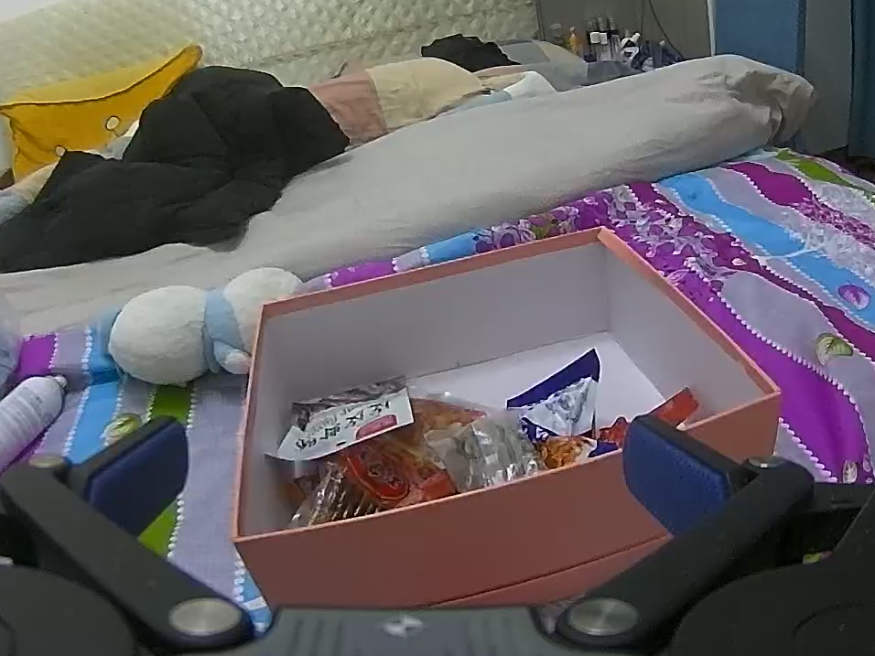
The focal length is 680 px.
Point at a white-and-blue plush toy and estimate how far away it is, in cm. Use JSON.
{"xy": [168, 335], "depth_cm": 68.6}
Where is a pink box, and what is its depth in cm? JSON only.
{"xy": [484, 327], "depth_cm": 66.5}
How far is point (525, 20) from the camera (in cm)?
220.9
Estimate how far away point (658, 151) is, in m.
0.999
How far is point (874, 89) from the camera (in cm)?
209.9
